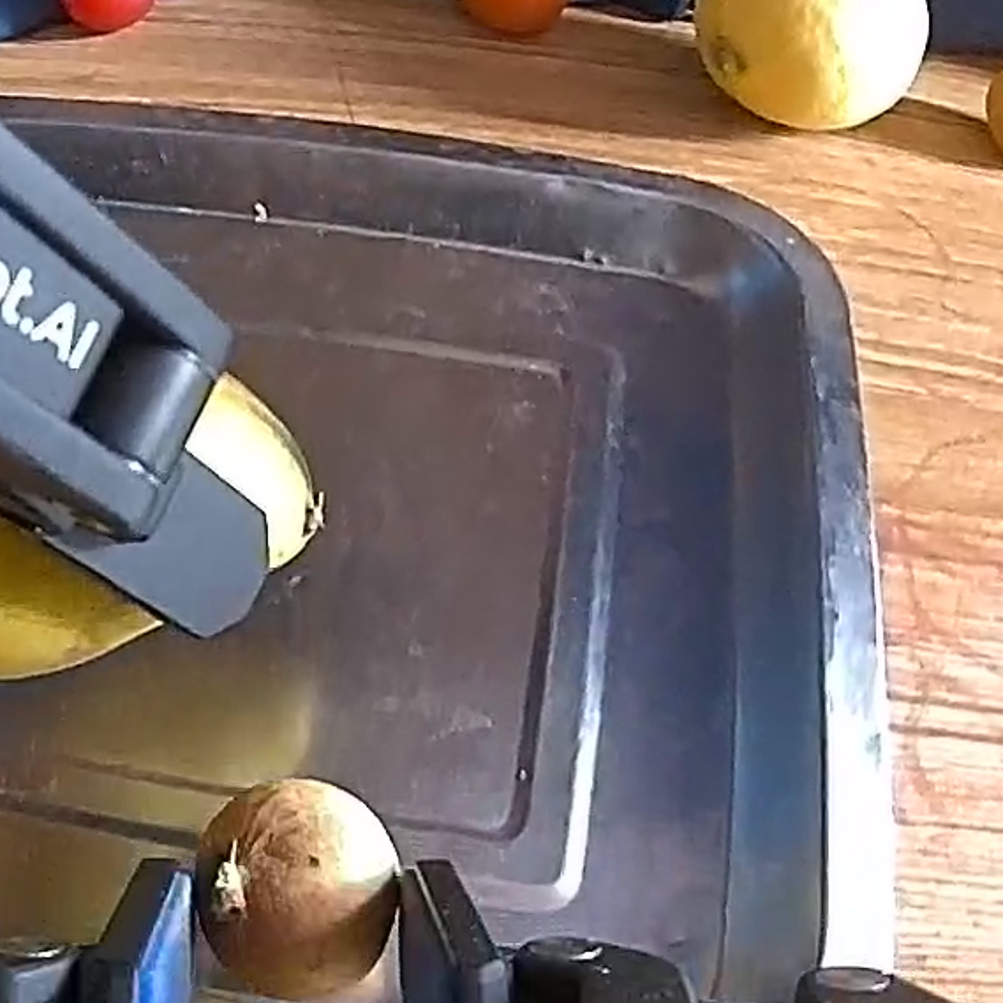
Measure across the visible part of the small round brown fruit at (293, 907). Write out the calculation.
Actual size ≈ 2.4 cm
Edges: (285, 1001), (306, 778)
Size in the image = √((306 - 285)² + (1001 - 778)²) = 224 px
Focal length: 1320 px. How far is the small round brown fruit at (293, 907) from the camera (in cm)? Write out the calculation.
Depth = focal length × actual size / size in the image = 1320 × 2.4 / 224 = 14.1 cm
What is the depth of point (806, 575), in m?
0.209
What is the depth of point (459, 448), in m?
0.240
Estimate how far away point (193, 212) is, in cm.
27.9
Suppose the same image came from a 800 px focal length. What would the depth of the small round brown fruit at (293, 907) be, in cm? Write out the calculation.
Depth = focal length × actual size / size in the image = 800 × 2.4 / 224 = 8.6 cm
